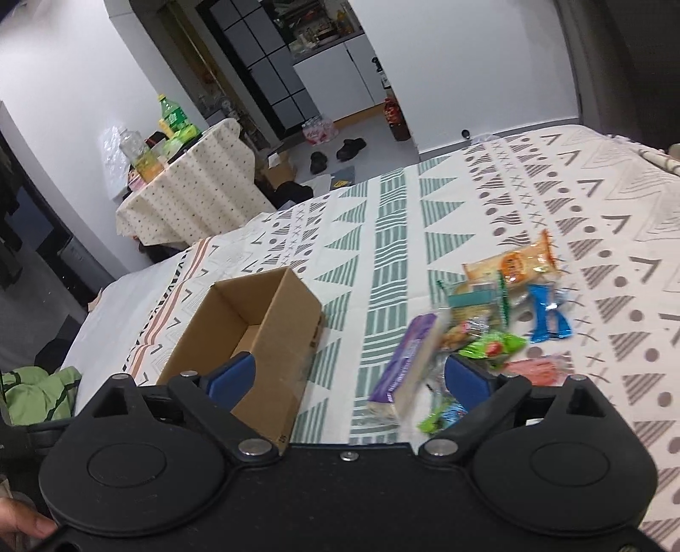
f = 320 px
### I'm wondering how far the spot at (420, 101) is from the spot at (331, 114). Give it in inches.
57.3 inches

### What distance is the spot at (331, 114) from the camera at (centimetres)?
254.0 centimetres

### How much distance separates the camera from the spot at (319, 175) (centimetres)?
203.9 centimetres

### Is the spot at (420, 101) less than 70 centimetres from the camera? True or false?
false

